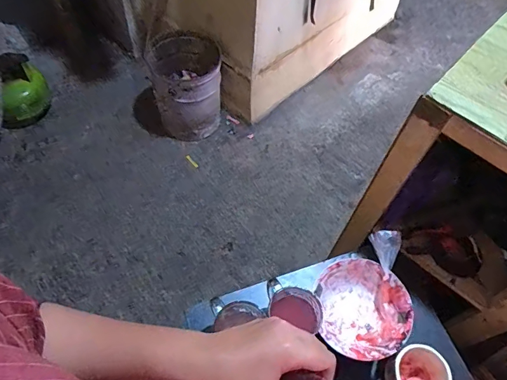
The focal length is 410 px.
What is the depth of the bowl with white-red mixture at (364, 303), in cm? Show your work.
Edges: (364, 258), (364, 361)
Physical span ≈ 16.4 cm
Span in pixels = 361 − 258 = 103 px
Distance from the camera = focal length × physical span / span in pixels = 410 × 16.4 / 103 = 65.3 cm
